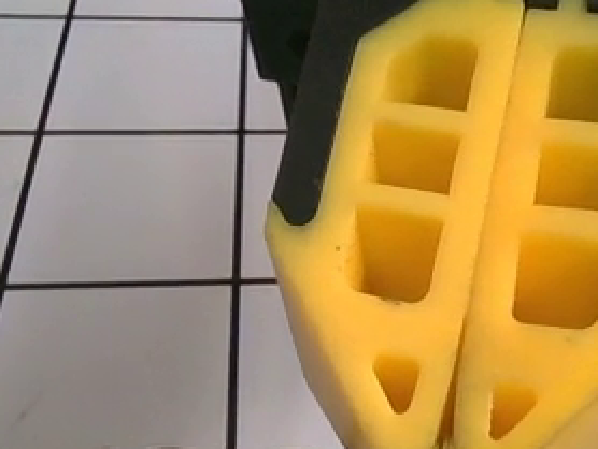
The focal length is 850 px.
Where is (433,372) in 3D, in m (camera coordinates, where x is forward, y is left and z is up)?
(0.089, -0.014, -0.016)

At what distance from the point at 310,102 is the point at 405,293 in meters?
0.026

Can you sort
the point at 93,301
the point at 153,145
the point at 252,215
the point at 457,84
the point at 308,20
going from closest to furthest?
the point at 457,84 → the point at 308,20 → the point at 93,301 → the point at 252,215 → the point at 153,145

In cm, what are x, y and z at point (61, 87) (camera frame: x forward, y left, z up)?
(47.8, 12.4, 7.2)

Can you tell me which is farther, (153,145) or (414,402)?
(153,145)

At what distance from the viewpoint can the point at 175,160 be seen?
43.8 cm

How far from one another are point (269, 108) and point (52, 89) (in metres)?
0.114

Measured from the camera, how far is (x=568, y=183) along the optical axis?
0.098 meters

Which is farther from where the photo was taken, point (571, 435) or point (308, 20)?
point (308, 20)

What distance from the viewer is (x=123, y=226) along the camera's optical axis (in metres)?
0.409

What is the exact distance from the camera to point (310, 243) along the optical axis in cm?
9.8

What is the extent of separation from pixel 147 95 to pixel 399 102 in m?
0.382

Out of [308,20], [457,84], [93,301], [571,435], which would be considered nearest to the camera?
[571,435]

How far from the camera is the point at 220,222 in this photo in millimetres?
409

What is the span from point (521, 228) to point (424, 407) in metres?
0.023

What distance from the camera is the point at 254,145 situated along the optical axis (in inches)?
17.57

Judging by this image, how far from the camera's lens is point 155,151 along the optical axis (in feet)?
1.455

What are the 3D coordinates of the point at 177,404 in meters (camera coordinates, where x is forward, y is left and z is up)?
(0.342, 0.048, -0.072)

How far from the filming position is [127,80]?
0.483 metres

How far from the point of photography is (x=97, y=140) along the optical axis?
44.8 centimetres

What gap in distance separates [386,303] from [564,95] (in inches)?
1.39

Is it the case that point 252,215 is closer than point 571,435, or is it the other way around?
point 571,435
